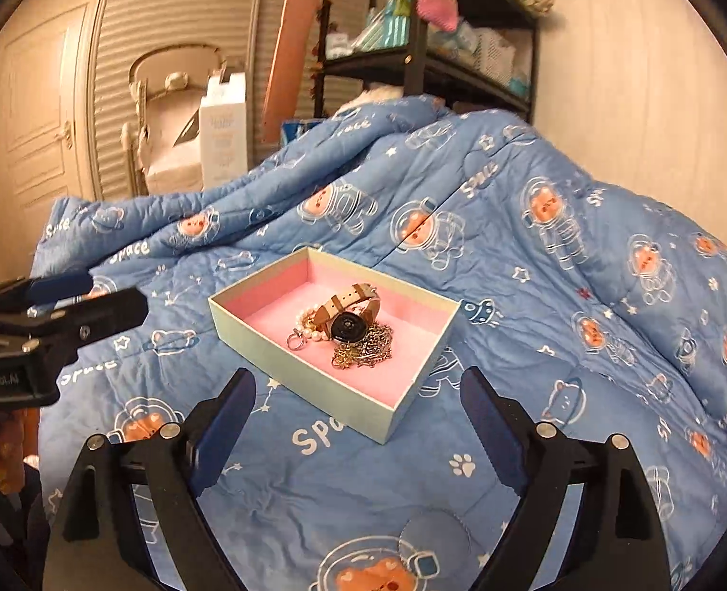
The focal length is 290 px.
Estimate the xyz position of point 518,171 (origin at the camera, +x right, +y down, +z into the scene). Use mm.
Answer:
(224, -177, 354)

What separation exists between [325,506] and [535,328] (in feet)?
1.018

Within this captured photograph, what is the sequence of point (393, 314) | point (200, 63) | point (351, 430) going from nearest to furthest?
point (351, 430) < point (393, 314) < point (200, 63)

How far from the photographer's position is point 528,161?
34.5 centimetres

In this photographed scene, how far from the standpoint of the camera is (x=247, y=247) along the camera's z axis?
0.432 m

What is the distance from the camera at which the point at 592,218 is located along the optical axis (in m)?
0.335

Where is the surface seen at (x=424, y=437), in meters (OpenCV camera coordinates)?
(0.048, 0.112, 0.209)

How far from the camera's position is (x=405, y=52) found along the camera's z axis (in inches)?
21.49

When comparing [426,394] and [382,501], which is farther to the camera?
[426,394]

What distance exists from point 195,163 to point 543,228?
129.5cm

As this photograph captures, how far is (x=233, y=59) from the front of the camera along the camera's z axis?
1031 mm

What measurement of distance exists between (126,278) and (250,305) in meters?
0.210

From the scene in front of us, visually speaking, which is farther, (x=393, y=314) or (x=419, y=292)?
(x=393, y=314)

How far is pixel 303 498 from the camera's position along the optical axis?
16.0 cm

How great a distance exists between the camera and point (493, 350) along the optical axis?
0.968ft

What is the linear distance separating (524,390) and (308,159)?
0.424 metres

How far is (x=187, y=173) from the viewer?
102.0cm

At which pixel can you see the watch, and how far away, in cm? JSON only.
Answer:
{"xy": [350, 315], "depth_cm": 27.8}
